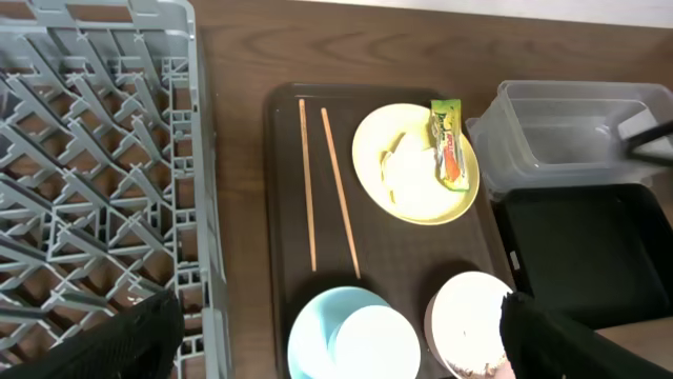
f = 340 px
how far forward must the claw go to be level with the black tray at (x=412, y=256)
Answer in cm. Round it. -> Roughly 28 centimetres.
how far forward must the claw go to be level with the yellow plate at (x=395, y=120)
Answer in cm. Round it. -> Roughly 42 centimetres.
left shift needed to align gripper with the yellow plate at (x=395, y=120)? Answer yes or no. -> No
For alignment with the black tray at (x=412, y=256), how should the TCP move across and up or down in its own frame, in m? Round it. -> In the gripper's frame, pointing the fingers straight at the black tray at (x=412, y=256) calls for a shift of 0.09 metres to the right and 0.19 metres down.
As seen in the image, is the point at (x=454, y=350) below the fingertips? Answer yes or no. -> Yes.
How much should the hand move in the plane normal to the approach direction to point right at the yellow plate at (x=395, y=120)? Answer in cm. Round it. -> It's 8 centimetres to the right and 6 centimetres down in the gripper's frame.
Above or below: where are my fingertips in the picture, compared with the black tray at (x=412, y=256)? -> The fingertips appear below the black tray at (x=412, y=256) in the picture.
